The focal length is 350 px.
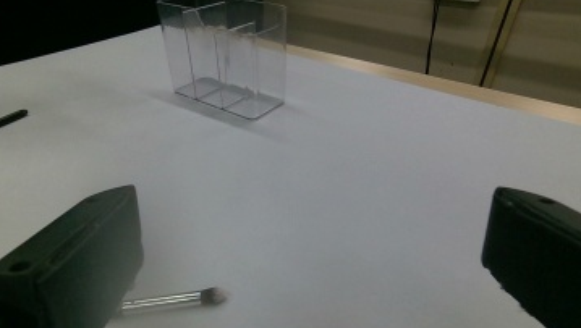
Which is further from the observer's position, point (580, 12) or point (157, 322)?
point (580, 12)

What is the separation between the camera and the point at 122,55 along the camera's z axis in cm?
52.5

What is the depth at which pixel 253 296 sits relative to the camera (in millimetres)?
193

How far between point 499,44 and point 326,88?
1182mm

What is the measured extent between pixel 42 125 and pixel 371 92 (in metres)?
0.356

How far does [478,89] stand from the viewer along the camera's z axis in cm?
48.0

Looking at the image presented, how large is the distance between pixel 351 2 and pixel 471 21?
1.547ft

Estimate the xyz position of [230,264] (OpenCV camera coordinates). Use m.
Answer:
(-0.037, 0.061, 0.211)

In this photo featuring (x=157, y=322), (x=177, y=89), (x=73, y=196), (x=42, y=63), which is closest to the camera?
(x=157, y=322)

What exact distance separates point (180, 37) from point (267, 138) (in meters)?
0.143

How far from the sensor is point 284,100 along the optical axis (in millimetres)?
390

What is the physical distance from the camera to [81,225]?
0.219ft

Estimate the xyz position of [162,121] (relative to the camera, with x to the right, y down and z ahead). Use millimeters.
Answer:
(-131, -43, 357)

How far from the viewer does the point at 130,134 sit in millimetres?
334

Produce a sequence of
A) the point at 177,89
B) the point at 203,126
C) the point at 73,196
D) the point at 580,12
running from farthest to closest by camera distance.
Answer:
1. the point at 580,12
2. the point at 177,89
3. the point at 203,126
4. the point at 73,196

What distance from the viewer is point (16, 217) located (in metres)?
0.240

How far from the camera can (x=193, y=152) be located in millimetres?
312

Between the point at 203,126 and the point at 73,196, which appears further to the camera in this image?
the point at 203,126

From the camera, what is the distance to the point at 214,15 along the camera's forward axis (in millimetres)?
370

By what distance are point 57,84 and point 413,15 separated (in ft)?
4.354

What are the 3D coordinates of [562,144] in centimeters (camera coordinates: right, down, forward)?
(24.9, -1.8, 32.9)

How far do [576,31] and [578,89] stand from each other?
200 millimetres

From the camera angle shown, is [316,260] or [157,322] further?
[316,260]
